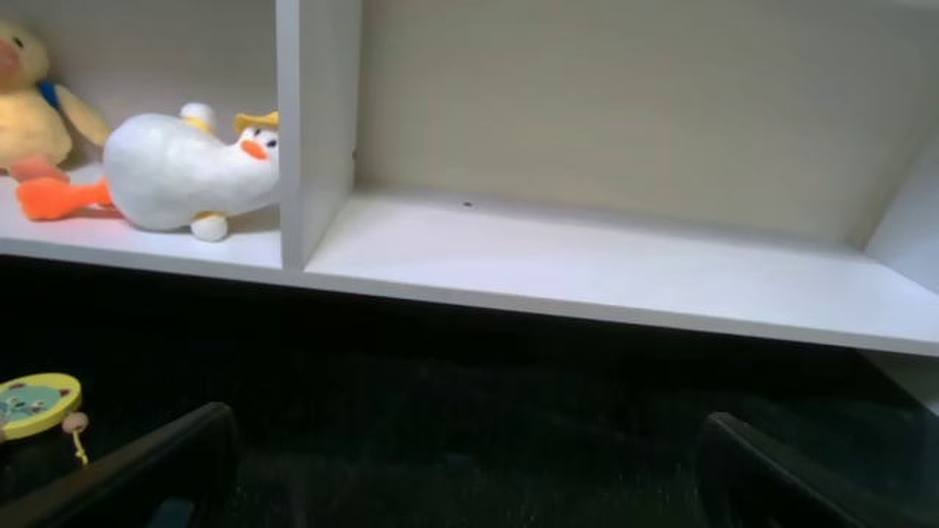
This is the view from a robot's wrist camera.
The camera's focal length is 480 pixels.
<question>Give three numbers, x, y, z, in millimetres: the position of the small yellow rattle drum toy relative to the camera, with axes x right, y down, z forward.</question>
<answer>(-254, 77, 284)</answer>
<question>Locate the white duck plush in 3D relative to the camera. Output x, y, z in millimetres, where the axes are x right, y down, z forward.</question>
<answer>(-175, -54, 295)</answer>
